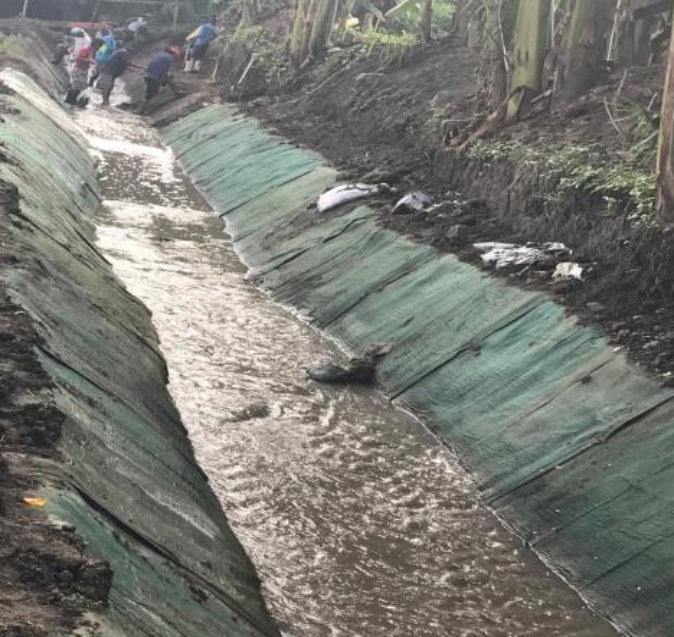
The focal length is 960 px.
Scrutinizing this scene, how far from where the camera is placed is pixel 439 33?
56.3 feet

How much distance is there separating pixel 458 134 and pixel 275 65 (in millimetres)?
8890

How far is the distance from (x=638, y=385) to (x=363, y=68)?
11.4 m

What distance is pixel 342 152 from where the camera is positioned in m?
12.7

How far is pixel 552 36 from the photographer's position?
10539mm

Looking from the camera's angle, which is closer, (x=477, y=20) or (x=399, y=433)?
(x=399, y=433)

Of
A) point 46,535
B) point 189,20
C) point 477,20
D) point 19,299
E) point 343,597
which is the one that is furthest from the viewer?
point 189,20

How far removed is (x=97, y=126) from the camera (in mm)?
18777

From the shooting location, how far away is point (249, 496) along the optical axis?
5405mm

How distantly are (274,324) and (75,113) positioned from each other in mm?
13009

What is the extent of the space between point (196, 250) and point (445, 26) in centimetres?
846

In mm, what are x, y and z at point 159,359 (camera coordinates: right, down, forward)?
(-1282, 296, 6862)

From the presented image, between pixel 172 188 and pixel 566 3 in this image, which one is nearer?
pixel 566 3

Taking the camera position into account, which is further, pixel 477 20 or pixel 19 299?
pixel 477 20

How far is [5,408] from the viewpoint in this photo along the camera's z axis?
13.9 feet

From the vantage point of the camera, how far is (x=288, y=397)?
6897mm

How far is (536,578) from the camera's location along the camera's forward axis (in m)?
4.90

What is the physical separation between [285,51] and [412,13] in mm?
3533

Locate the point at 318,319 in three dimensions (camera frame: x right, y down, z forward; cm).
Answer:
(-16, 1, 850)

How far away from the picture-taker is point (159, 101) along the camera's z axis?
837 inches

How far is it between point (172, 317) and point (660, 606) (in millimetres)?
5069

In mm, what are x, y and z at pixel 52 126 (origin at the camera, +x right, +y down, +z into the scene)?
(-4276, -2891, 14316)

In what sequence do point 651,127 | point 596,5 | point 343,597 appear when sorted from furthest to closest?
1. point 596,5
2. point 651,127
3. point 343,597
